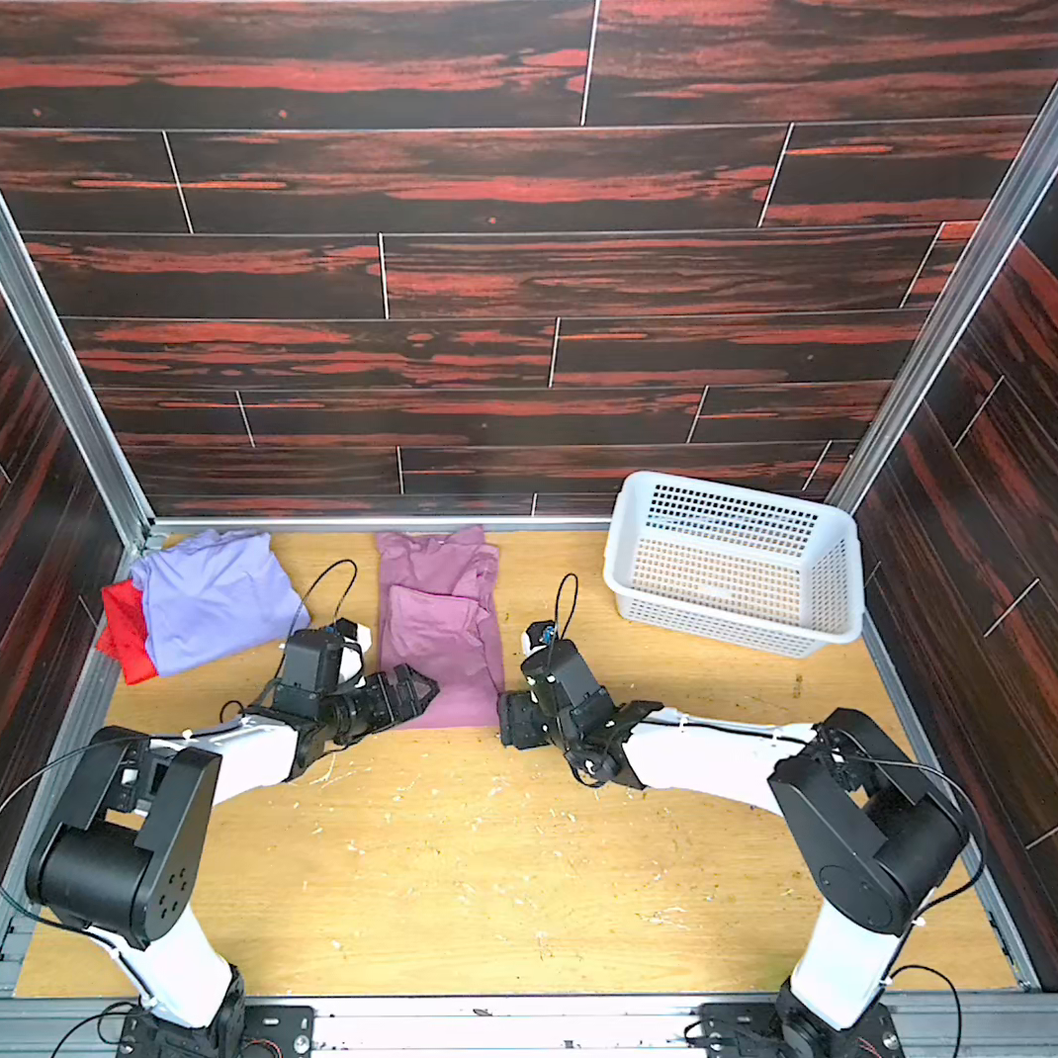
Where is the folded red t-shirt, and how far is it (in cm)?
(123, 631), 105.7 cm
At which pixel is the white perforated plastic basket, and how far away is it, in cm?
(742, 567), 116.1 cm
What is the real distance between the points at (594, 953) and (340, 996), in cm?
28.5
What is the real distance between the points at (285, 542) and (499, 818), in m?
0.592
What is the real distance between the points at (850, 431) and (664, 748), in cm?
76.0
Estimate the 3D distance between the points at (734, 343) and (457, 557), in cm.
50.1
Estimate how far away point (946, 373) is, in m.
0.988
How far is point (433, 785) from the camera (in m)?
0.945
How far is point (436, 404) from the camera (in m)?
1.065
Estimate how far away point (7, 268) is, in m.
0.881
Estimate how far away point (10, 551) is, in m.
0.912
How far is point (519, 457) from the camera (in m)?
1.161
